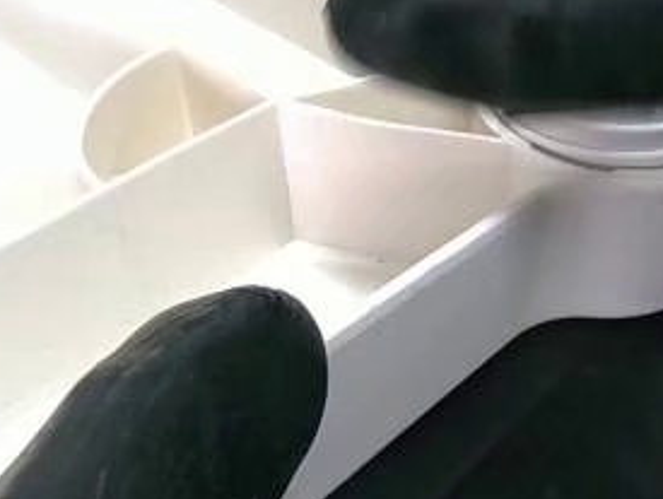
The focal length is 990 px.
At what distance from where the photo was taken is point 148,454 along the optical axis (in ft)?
0.23

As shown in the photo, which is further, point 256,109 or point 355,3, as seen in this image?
point 256,109

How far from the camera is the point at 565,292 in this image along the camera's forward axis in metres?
0.19

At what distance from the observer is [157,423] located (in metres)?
0.07

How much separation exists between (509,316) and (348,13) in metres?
0.07

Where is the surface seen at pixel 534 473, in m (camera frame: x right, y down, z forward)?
(0.036, 0.041, 0.173)

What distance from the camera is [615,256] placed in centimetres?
18.2

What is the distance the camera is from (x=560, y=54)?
121mm

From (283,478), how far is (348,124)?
0.312 feet

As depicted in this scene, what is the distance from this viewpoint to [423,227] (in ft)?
0.61

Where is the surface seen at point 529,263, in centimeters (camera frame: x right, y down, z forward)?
(3.6, 0.3, 17.8)

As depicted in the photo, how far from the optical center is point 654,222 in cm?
17.5

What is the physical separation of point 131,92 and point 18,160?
0.140ft

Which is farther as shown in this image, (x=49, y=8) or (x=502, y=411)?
(x=49, y=8)

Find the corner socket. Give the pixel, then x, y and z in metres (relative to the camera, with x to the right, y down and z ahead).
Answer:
[637,189], at (0.055, -0.011, 0.171)

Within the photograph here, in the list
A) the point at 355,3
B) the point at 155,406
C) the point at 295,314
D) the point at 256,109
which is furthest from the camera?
the point at 256,109

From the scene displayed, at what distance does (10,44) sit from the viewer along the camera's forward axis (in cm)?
26.4
